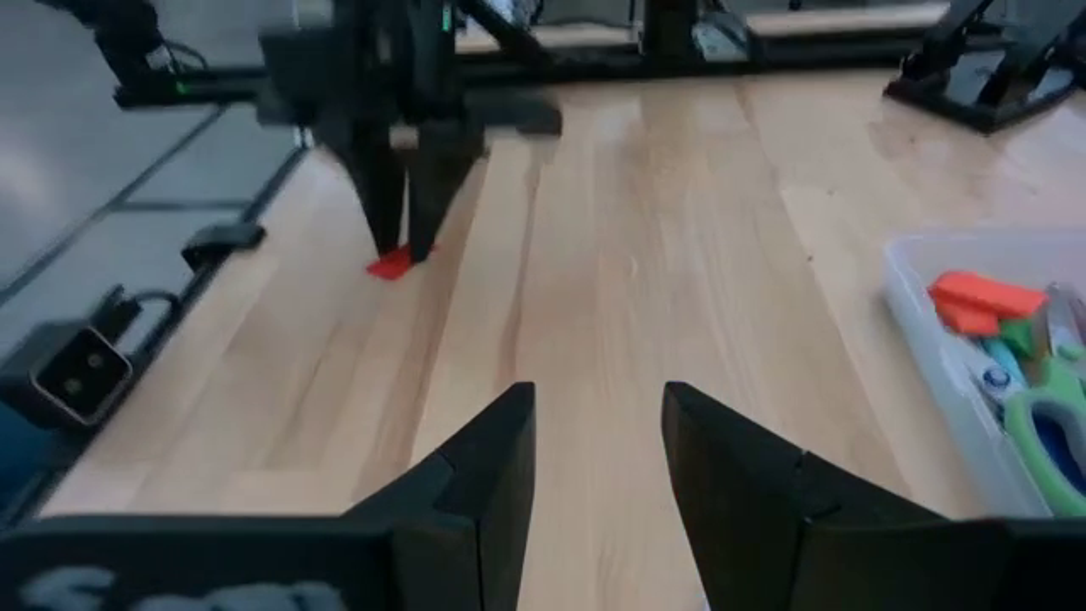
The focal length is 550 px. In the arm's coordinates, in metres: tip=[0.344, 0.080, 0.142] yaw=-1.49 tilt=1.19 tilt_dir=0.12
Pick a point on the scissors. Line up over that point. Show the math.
Scissors: pixel (1042, 408)
Where the gripper would land: below the picture
Gap right in the picture: about 0.191 m
Gap up in the picture: about 0.075 m
Picture right, in the arm's axes = (cos(yaw), sin(yaw)) = (cos(-1.49), sin(-1.49)) = (0.081, -0.997)
Picture up, in the arm's axes = (-sin(yaw), cos(yaw)) = (0.997, 0.081)
Move = gap right * picture right + gap up * picture up = 0.191 * (0.081, -0.997) + 0.075 * (0.997, 0.081) = (0.090, -0.184) m
Goal = tip + move = (0.344, 0.080) + (0.090, -0.184) = (0.434, -0.104) m
Length of the move = sqrt(0.090^2 + (-0.184)^2) = 0.205 m
Lined up before moving (within 0.02 m)? 0.205 >= 0.02, so no
